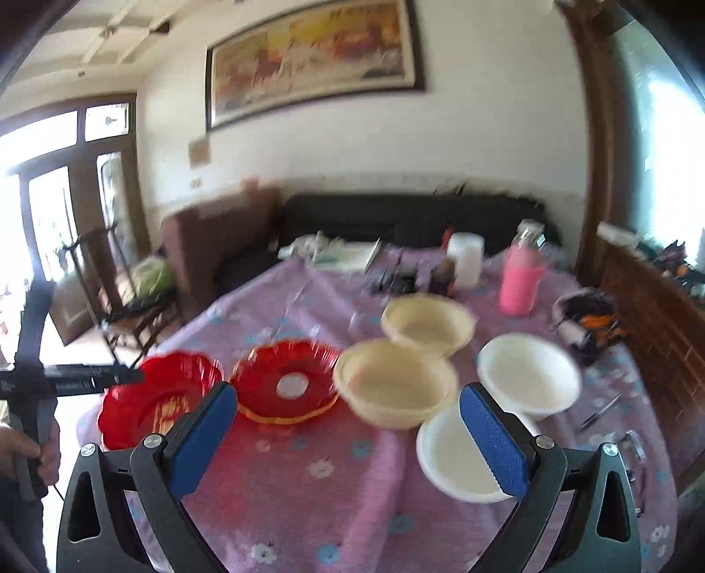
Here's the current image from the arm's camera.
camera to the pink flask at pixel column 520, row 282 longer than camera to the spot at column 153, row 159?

No

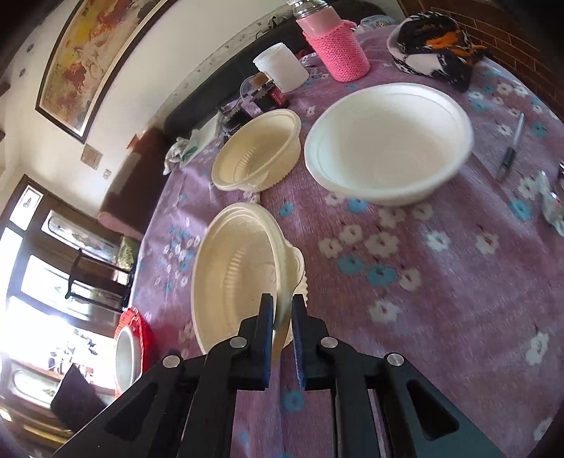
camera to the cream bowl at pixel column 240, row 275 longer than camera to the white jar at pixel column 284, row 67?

No

